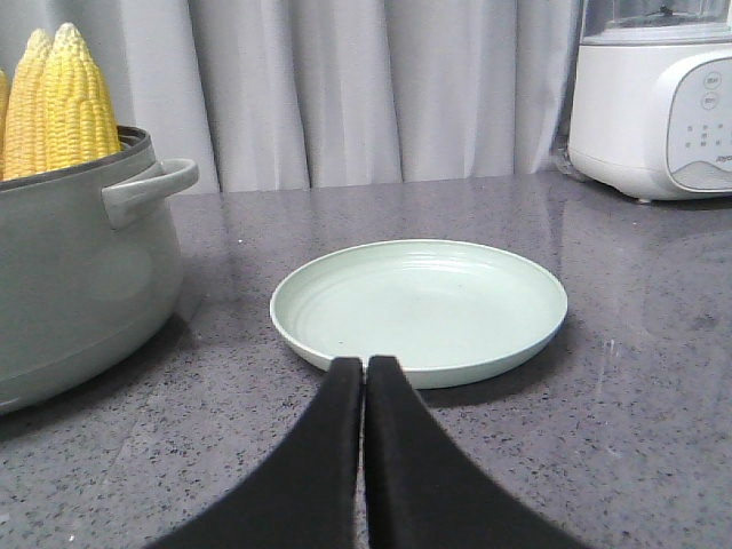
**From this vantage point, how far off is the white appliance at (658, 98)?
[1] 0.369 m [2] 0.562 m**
2

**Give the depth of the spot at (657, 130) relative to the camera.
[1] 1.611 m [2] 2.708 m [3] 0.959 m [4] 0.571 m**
4

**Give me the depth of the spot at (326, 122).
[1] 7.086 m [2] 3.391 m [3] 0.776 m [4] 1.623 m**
3

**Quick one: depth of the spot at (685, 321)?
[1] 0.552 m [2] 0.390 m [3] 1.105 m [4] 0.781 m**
2

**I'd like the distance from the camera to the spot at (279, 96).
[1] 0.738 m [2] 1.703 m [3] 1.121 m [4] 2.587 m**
1

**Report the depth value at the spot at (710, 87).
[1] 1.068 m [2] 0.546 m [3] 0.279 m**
2

